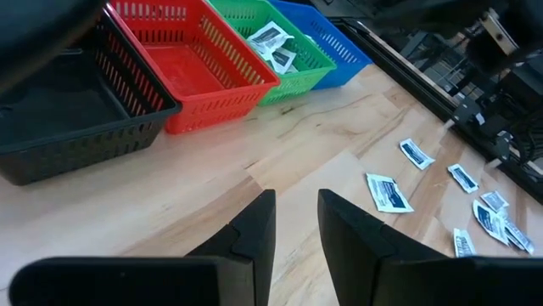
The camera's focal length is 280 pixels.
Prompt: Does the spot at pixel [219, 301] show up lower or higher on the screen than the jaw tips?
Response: lower

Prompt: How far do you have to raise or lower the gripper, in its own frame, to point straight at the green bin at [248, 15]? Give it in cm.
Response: 10.8cm up

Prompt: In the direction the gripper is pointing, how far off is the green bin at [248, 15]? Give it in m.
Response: ~0.325m

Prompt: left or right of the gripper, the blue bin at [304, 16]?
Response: right

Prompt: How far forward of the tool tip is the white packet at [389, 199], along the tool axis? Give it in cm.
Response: ~18.3cm

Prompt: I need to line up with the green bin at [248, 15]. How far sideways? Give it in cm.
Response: 4.6cm left

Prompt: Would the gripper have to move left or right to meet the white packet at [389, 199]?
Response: right

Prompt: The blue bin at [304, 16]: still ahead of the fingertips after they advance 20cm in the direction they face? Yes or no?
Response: yes

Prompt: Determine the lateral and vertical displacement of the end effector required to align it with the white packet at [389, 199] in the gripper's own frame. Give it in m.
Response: 0.122m right, then 0.099m down

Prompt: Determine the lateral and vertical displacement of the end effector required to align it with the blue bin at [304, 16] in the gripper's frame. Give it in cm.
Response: 4.0cm right, then 11.8cm up

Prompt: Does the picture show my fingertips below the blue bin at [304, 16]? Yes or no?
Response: yes

